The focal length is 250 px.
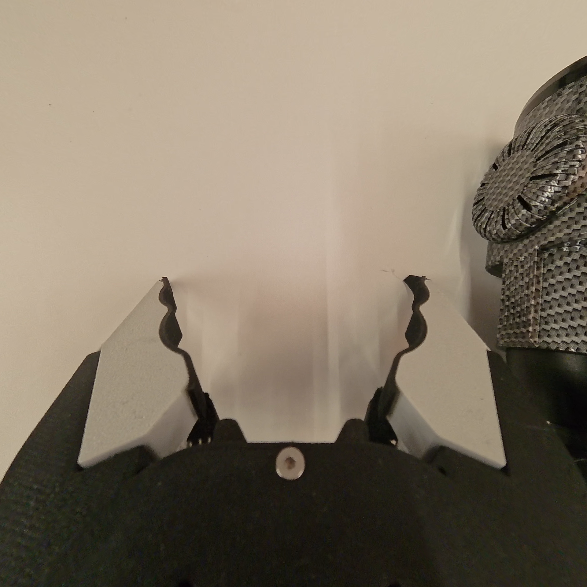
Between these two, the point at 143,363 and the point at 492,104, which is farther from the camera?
the point at 492,104

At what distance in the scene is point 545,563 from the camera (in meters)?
0.041

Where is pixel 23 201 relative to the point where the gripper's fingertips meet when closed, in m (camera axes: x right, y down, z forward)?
(-0.170, -0.043, 0.002)

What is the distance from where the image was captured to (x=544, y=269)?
0.100 metres

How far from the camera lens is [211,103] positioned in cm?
16.6

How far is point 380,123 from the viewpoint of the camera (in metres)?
0.162

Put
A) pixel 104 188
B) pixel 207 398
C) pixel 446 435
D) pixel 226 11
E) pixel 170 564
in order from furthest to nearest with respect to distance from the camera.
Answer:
pixel 226 11 > pixel 104 188 > pixel 207 398 > pixel 446 435 > pixel 170 564

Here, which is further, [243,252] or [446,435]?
[243,252]

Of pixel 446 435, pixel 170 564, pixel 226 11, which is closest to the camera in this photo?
pixel 170 564

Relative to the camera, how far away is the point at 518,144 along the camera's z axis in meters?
0.116

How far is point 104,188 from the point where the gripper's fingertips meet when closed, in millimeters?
131

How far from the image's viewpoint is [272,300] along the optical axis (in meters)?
0.143

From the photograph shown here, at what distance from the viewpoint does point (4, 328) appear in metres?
0.141

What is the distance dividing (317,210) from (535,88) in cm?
16.9

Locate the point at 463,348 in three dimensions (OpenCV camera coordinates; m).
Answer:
(0.056, 0.018, 0.082)

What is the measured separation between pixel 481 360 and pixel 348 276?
7.9 cm

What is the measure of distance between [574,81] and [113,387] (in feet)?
0.708

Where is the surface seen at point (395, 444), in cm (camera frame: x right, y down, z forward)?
(5.1, 7.5, 12.2)

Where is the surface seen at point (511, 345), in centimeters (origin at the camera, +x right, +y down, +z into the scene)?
(9.5, 2.3, 10.8)

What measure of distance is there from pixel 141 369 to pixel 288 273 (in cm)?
9.1

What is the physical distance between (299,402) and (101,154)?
0.651 ft

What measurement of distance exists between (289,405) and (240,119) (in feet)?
0.596

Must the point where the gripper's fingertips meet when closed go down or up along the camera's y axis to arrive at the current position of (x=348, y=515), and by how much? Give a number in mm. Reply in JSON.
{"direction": "down", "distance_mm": 53}

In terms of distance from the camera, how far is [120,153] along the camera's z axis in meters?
0.160

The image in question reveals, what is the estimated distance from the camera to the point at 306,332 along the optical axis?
0.140 meters

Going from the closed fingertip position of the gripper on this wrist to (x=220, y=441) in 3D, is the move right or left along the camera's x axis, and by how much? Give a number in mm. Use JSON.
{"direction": "left", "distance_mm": 17}
